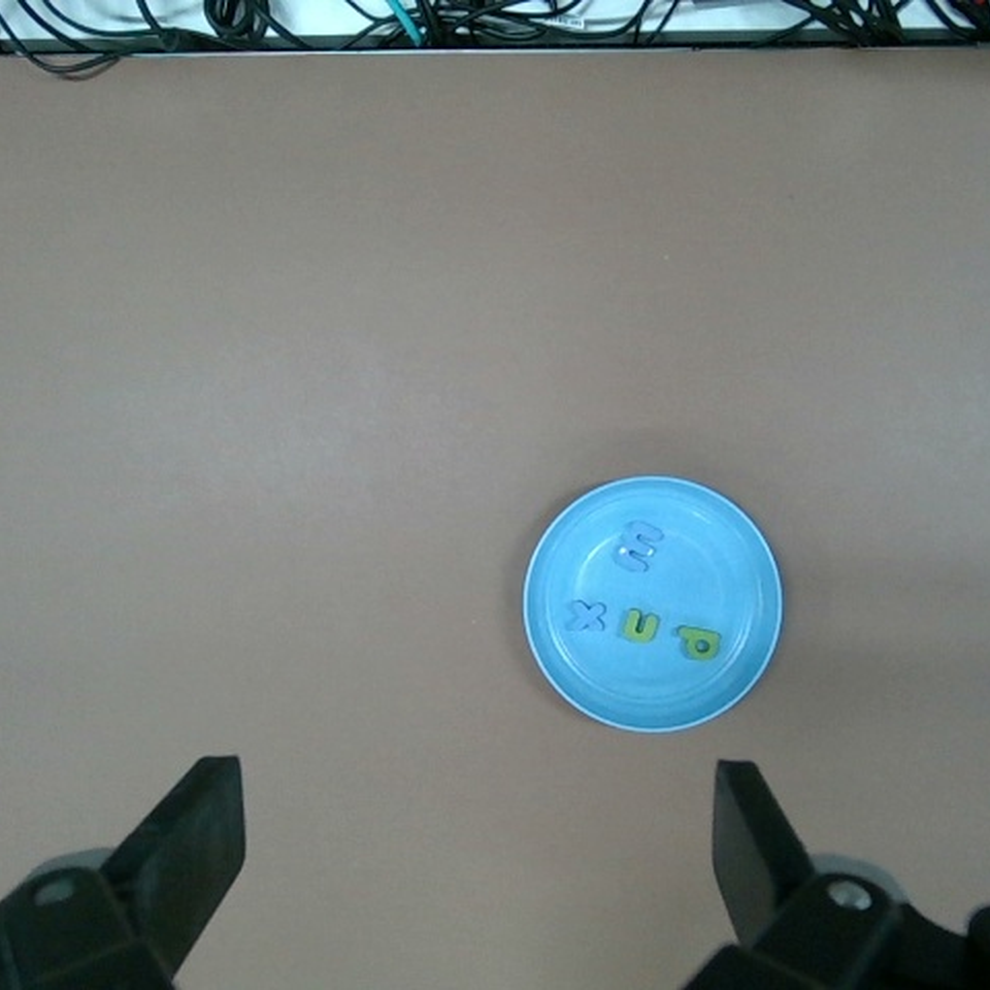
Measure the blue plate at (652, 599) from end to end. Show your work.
True span ≈ 19.9 cm
Edge pixels: (524, 604), (780, 604)
Span in the image = 780 − 524 = 256 px
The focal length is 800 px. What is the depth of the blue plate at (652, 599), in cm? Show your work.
Distance from the camera = focal length × true span ÷ span in the image = 800 × 19.9 ÷ 256 = 62.2 cm
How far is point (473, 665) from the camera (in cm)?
65.4
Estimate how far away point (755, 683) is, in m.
0.644
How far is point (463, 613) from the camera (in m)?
0.654
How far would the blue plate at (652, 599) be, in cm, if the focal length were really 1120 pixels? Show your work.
Distance from the camera = focal length × true span ÷ span in the image = 1120 × 19.9 ÷ 256 = 87.1 cm
